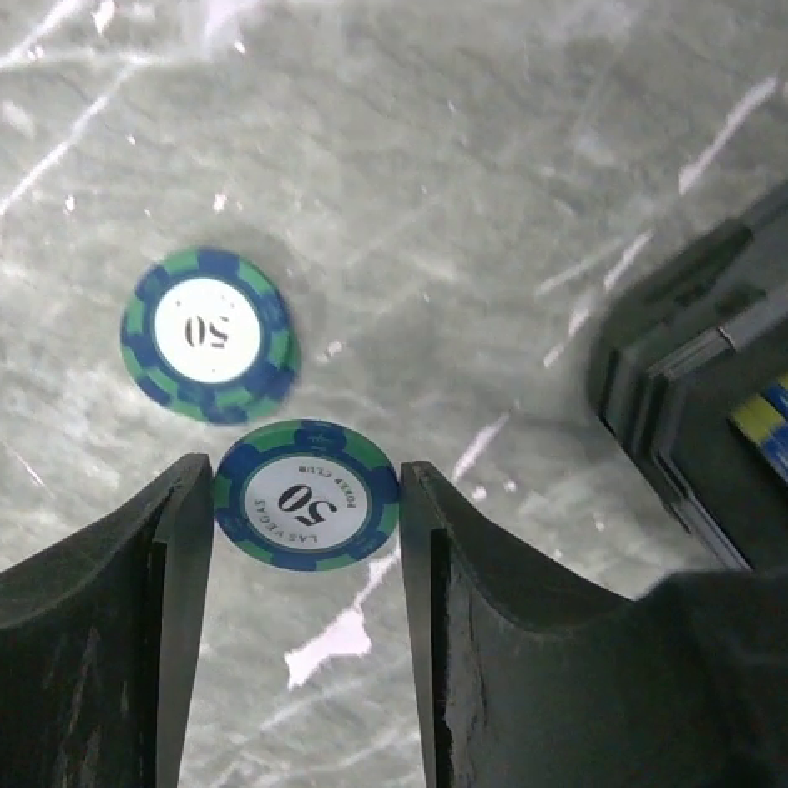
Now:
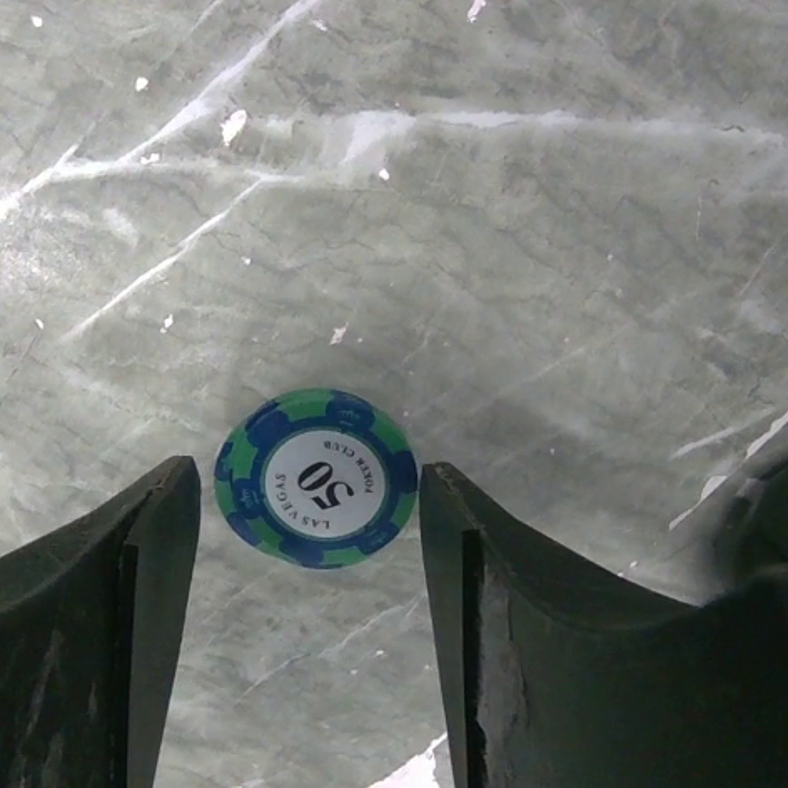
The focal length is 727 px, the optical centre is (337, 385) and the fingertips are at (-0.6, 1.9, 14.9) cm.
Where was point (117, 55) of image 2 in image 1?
out of view
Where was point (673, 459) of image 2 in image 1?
[538, 297]
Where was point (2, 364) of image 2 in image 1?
out of view
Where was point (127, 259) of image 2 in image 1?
[27, 148]
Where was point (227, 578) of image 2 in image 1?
[151, 445]
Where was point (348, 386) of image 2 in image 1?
[234, 251]
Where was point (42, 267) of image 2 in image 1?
out of view
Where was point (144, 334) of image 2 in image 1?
[50, 218]
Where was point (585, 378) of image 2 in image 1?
[445, 224]
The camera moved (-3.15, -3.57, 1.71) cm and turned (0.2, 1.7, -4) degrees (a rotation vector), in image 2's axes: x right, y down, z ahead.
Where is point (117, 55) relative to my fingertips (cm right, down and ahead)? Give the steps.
Match in image 1: out of view, so can't triangulate
Depth ≈ 14.3 cm
Right of the camera = (x − centre x) × depth / focal length = (117 − 337) × 14.3 / 727 = -4.3 cm
Down from the camera = (y − centre y) × depth / focal length = (55 − 385) × 14.3 / 727 = -6.5 cm
Offset = (right, down, depth) − fingertips = (-4.3, -6.5, 14.3) − (-0.6, 1.9, 14.9) = (-3.7, -8.4, -0.6) cm
Between the fingers? no
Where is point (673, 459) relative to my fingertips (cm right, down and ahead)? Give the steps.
Match in image 1: (538, 297)
Lens distortion: small
Corrected for the turn = (538, 297) rotated by (-0.2, -1.7, 4) degrees = (520, 314)
Disparity in x = 520 − 673 = -153 px
Pixels from centre = 520 − 337 = 183 px
Depth = (focal length × move right − pixels from centre × move ahead) / disparity = (727 × (-3.15) − 183 × 1.71) / (-153) = (-2290.05 − 312.93) / (-153) = -2602.98 / (-153) = 17.0 cm
Right of the camera = (x − centre x) × depth / focal length = (673 − 337) × 17.0 / 727 = 7.9 cm
Down from the camera = (y − centre y) × depth / focal length = (459 − 385) × 17.0 / 727 = 1.7 cm
Offset = (right, down, depth) − fingertips = (7.9, 1.7, 17.0) − (-0.6, 1.9, 14.9) = (8.5, -0.2, 2.1) cm
Between the fingers? no
